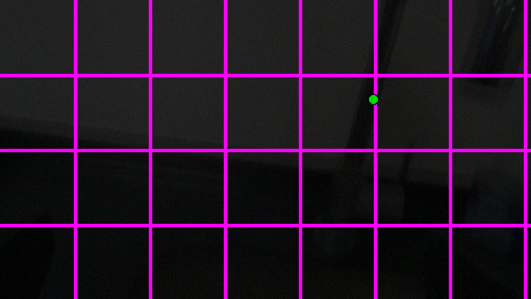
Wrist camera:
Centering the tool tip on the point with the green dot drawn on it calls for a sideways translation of 14 centimeters right.
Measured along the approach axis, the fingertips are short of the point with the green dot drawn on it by 29 centimeters.
